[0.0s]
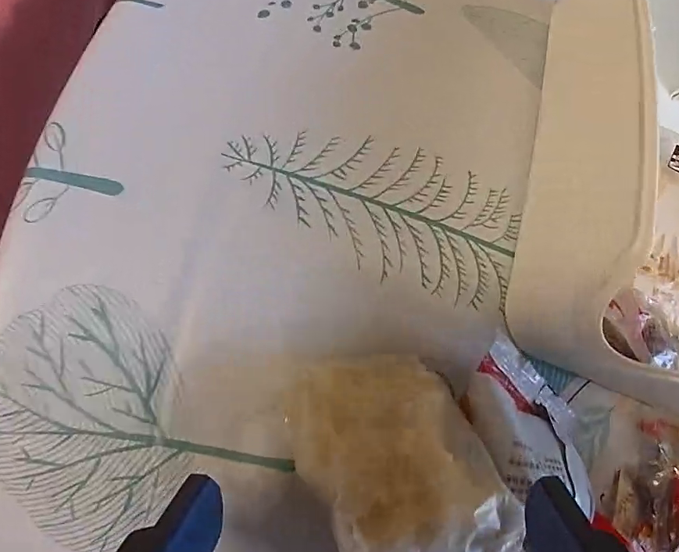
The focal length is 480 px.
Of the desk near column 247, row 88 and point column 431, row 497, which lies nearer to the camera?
Point column 431, row 497 is in front.
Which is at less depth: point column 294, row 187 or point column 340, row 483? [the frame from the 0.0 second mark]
Point column 340, row 483, it seems.
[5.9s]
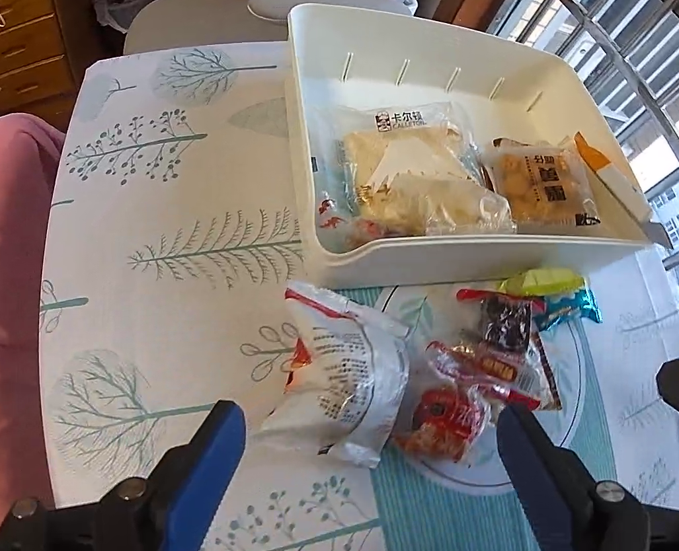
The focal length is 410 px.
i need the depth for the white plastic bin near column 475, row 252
It's about 251 millimetres away.
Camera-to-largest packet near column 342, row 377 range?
The camera is 213 millimetres from the largest packet near column 342, row 377.
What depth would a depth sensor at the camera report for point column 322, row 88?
371 millimetres from the camera.
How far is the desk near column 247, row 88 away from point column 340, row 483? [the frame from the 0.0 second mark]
Around 155 millimetres.
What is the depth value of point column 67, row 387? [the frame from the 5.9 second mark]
227 millimetres or so.
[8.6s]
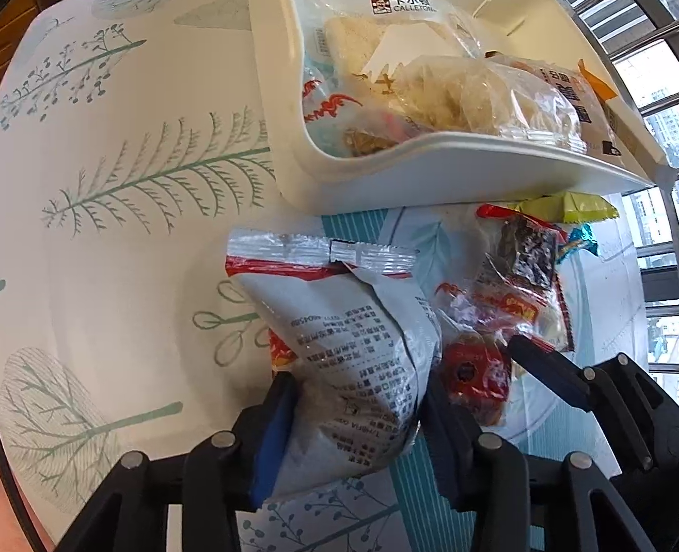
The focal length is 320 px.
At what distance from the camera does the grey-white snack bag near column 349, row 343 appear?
Roughly 99 millimetres.
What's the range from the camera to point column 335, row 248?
It's 122 millimetres away.
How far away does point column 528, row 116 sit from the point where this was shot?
The depth is 95 millimetres.
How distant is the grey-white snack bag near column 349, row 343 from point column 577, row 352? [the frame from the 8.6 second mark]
Best guess: 235 millimetres.
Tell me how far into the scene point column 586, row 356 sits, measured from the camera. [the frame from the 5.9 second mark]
Estimated at 320 millimetres.
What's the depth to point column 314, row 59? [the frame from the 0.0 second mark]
The depth is 200 millimetres.
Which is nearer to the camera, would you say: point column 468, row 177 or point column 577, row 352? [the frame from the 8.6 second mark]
Point column 468, row 177 sits closer.
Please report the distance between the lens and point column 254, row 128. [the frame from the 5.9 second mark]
Point column 254, row 128 sits about 341 millimetres away.
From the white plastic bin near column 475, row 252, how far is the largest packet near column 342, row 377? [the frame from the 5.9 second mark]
roughly 116 millimetres
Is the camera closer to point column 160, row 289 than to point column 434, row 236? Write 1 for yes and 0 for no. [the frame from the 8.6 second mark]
1
